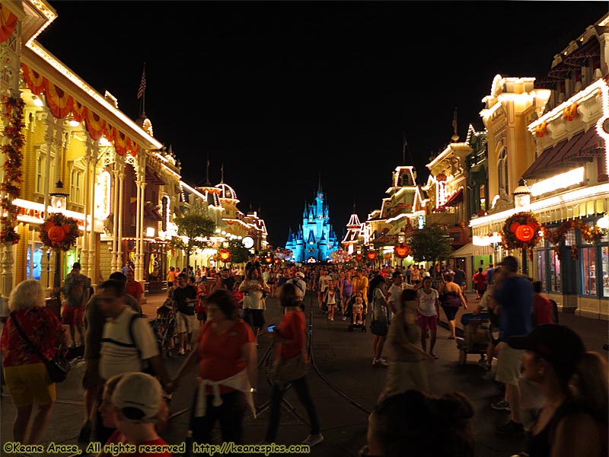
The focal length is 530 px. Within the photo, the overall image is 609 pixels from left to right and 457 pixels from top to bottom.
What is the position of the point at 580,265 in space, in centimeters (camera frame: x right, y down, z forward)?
(1032, 138, 1969)

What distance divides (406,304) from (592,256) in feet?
50.7

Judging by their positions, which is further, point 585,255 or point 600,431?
point 585,255

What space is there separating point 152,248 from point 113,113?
53.9ft

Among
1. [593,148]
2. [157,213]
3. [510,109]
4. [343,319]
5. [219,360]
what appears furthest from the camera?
[157,213]

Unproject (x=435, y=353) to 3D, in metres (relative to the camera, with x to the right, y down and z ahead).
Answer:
(3.00, 2.84, 12.02)

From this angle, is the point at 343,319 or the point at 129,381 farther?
the point at 343,319

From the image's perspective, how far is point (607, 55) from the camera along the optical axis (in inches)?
666

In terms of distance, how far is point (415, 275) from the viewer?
25.8 meters

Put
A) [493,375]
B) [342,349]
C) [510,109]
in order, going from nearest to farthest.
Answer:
1. [493,375]
2. [342,349]
3. [510,109]

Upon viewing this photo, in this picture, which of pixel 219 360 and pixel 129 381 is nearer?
pixel 129 381

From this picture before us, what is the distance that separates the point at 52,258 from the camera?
2320 centimetres

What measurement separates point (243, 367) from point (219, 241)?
5129 cm

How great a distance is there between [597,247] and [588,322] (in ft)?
9.75

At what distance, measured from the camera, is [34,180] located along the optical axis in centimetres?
2217

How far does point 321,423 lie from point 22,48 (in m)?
13.7

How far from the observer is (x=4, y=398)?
25.8 feet

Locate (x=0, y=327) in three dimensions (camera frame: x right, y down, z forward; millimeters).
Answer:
(-4877, 1581, 8445)

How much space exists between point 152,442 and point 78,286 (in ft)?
30.7

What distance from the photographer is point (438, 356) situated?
11547 millimetres

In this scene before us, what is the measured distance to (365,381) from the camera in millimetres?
8969

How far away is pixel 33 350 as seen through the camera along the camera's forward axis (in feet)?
16.9

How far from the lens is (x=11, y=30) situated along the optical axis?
40.7 feet
